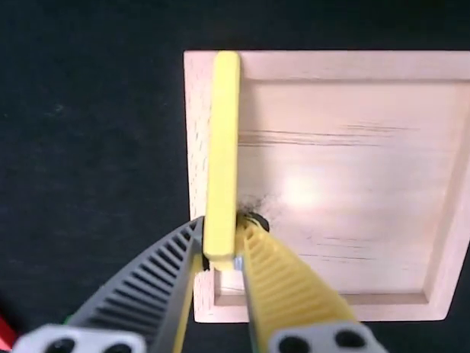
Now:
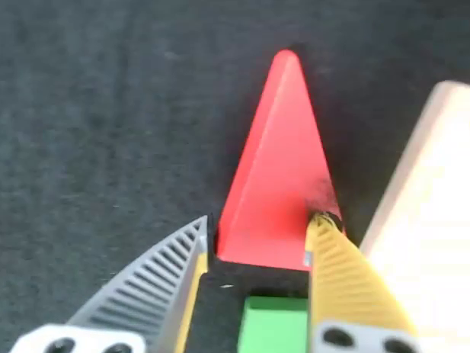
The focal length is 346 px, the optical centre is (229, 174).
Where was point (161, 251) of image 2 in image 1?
on the gripper
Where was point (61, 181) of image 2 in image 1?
out of view
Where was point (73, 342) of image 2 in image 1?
on the gripper
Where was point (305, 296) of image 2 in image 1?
hidden
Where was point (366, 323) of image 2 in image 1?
on the gripper
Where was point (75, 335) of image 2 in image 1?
on the gripper
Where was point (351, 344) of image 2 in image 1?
on the gripper
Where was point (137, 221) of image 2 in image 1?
out of view
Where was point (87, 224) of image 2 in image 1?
out of view
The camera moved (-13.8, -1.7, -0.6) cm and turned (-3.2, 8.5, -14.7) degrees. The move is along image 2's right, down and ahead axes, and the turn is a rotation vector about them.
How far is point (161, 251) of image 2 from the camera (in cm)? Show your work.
In image 1: it moves with the camera, so can't triangulate
Depth by eye ~ 10.7 cm
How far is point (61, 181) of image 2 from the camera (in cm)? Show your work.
In image 1: out of view, so can't triangulate
Depth by eye ~ 12.2 cm
